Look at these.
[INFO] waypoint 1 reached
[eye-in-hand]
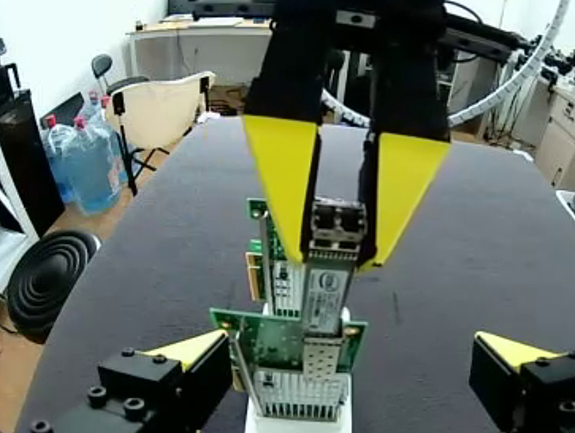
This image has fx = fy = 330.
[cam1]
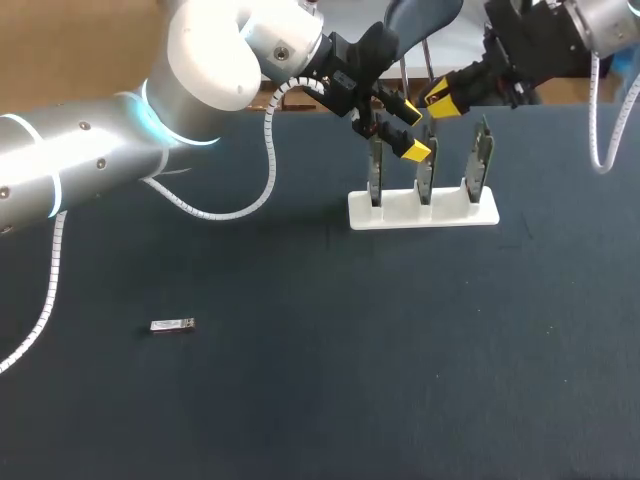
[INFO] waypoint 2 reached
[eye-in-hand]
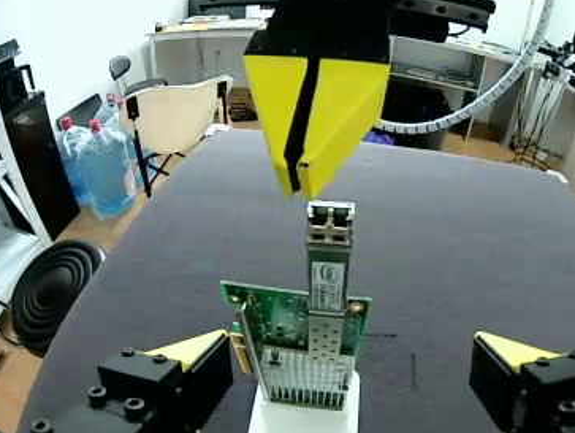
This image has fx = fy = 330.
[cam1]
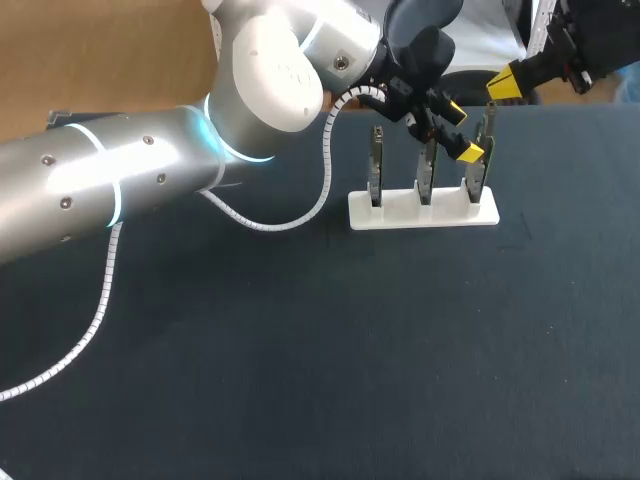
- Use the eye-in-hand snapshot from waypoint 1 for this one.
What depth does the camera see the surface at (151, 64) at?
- About 2.59 m from the camera.
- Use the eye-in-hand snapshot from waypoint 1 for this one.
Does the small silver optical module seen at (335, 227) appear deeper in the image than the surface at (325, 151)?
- No
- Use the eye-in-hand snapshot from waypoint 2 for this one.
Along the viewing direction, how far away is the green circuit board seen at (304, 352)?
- Around 0.16 m.
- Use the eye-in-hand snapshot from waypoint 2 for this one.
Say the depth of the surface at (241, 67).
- Roughly 2.82 m.
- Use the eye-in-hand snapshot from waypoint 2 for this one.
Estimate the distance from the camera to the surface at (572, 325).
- Roughly 0.25 m from the viewpoint.
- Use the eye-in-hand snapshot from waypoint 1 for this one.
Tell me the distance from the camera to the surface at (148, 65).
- Around 2.57 m.
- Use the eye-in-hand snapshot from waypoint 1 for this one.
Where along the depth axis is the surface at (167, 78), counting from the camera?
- Roughly 2.84 m.
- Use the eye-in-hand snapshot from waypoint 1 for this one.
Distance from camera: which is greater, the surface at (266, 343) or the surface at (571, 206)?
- The surface at (571, 206) is further away.
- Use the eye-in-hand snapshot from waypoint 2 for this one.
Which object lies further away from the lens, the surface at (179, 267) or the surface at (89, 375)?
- The surface at (179, 267) is farther.
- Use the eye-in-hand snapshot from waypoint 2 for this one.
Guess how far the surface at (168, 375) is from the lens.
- Depth: 0.07 m.
